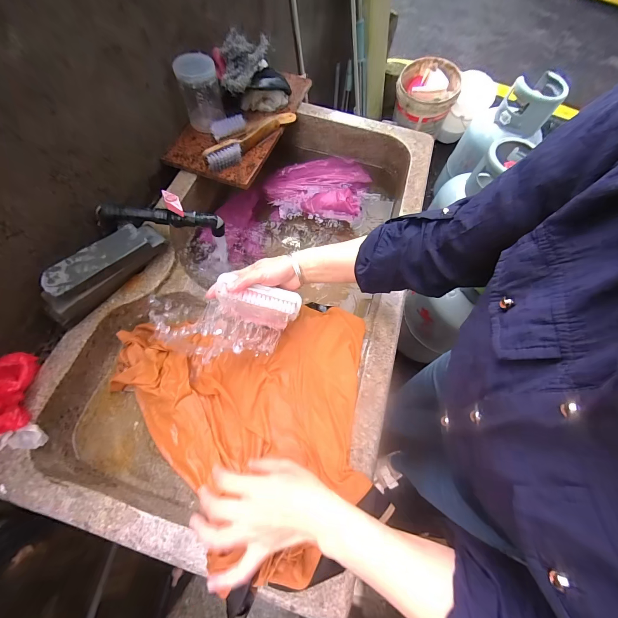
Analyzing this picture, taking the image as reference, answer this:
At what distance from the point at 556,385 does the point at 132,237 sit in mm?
564

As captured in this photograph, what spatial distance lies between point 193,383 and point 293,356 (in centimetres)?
18.2

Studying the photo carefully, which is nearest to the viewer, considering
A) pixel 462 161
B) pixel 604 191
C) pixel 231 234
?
pixel 604 191

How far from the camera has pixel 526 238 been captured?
224 mm

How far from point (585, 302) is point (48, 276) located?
62.3 cm

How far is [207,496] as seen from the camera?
1.037 feet

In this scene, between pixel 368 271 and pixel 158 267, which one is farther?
pixel 158 267

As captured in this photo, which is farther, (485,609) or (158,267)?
(158,267)

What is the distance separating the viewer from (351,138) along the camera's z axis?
752 millimetres

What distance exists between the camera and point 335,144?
0.79 metres

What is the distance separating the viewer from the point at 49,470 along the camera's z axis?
40.6 centimetres

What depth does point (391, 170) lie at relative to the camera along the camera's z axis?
77.3 centimetres

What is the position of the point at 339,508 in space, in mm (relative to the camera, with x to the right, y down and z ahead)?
(33, 211, 304)

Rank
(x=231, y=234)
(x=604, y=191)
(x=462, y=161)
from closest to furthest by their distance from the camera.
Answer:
(x=604, y=191), (x=231, y=234), (x=462, y=161)

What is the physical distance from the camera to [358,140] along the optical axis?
74.7 centimetres

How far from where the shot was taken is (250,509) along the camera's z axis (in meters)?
0.30

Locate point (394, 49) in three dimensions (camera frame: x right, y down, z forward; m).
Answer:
(0.557, -1.692, 1.874)

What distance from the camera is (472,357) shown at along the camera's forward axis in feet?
0.90

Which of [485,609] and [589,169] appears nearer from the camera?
[589,169]

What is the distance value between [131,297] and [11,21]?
0.36 meters

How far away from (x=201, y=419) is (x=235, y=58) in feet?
2.39

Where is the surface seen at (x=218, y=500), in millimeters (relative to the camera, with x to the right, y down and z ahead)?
(-97, 206, 310)

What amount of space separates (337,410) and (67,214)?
52.3 centimetres
